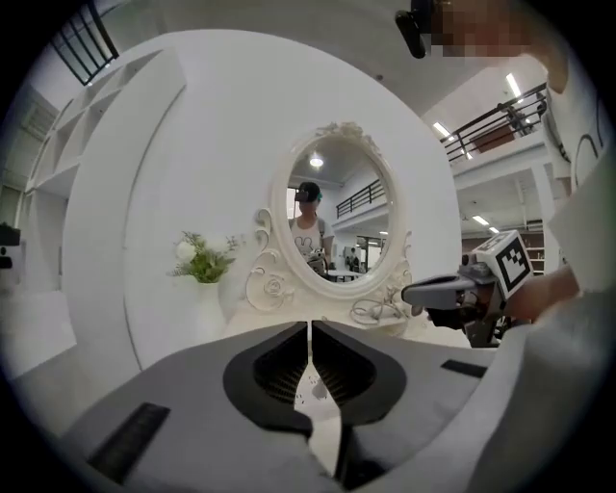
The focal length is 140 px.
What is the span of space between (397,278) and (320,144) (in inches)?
24.49

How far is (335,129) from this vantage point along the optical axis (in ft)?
1.582

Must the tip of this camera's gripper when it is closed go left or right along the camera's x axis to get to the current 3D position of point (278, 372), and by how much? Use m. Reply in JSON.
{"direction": "left", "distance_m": 0.024}

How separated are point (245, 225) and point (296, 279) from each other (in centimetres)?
22.9

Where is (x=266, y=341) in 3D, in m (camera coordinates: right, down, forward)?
(-0.024, 0.053, 0.071)

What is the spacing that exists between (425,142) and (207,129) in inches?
51.46

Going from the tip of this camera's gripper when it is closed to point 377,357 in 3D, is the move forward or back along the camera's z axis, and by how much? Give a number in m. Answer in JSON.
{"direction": "back", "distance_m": 0.057}

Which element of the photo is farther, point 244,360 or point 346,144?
point 346,144

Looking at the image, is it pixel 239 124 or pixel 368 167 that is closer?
pixel 239 124

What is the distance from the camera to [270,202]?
0.422m

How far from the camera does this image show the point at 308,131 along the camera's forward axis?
19.24 inches

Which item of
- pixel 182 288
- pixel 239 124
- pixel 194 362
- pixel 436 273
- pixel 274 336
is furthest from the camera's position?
pixel 436 273

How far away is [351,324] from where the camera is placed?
38.1cm

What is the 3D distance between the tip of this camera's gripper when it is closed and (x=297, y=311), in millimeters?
360

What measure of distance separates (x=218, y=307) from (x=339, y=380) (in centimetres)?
37.7

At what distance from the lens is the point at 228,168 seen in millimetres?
419

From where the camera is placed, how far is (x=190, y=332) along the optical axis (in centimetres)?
29.3

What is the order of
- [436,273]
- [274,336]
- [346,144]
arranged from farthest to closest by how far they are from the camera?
1. [436,273]
2. [346,144]
3. [274,336]

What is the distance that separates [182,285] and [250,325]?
0.713ft

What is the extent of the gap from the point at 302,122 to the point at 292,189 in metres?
0.319

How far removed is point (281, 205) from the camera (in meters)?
0.425

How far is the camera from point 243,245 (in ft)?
1.363

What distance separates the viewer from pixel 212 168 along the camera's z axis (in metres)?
0.405

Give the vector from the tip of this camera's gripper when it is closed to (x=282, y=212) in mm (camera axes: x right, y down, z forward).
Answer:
(-88, -158, 315)

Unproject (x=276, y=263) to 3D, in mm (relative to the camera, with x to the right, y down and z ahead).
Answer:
(-96, 49, 420)

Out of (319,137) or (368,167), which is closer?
(319,137)

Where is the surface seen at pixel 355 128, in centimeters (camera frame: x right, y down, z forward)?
(19.6, -50.0, 49.6)
